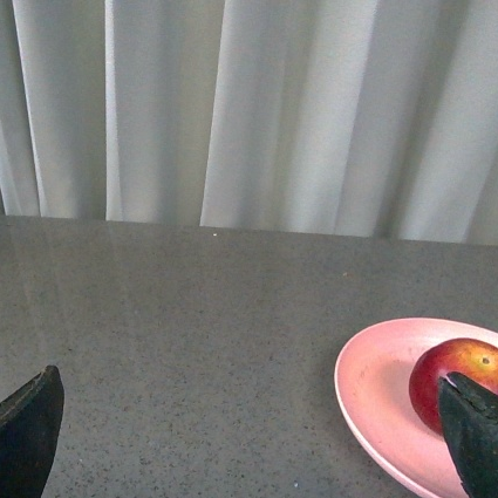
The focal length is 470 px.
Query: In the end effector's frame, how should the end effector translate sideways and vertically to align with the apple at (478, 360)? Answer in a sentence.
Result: It's 20.7 cm to the right and 16.1 cm down in the gripper's frame.
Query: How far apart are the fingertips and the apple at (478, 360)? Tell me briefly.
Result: The apple at (478, 360) sits 33.5 cm from the gripper's fingertips.
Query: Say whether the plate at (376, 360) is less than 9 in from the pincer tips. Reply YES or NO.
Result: NO.
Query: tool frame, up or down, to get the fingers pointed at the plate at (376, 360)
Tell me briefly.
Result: It's down in the gripper's frame.
